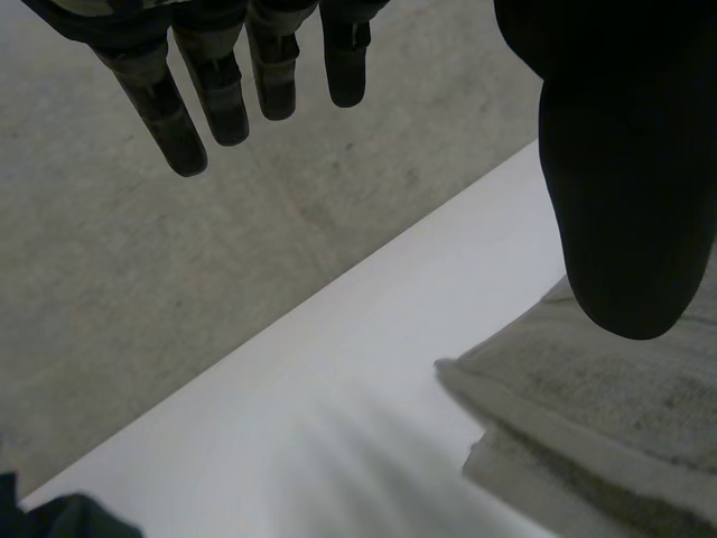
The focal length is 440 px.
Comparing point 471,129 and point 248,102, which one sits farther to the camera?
point 471,129

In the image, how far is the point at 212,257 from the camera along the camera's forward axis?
62.3 centimetres

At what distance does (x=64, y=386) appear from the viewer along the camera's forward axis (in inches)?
21.98

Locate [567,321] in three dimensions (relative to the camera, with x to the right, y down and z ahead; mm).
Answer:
(147, 34, 311)

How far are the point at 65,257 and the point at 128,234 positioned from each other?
3.03 inches

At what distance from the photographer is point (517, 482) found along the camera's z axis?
225 millimetres

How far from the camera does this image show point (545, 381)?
271mm

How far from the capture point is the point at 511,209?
0.573 meters

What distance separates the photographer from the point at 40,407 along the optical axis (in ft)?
1.804

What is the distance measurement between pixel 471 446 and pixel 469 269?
241 millimetres

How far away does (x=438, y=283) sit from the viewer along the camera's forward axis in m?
0.480

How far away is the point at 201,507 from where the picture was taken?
33.4cm

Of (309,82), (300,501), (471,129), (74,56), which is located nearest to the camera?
(300,501)

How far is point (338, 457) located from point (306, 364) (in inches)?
6.67

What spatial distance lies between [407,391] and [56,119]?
1.738ft

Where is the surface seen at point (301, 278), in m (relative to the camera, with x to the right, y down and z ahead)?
(-0.089, 0.009, 0.682)

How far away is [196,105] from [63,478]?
1.653 ft

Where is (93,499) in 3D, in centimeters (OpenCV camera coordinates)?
(-22.0, 18.8, 36.1)

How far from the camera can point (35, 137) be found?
1.720ft

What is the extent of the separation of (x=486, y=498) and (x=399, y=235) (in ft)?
1.784

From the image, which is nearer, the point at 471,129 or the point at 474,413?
the point at 474,413

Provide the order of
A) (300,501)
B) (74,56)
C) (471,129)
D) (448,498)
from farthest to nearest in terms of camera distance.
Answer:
(471,129)
(74,56)
(300,501)
(448,498)

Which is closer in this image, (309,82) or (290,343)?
(290,343)
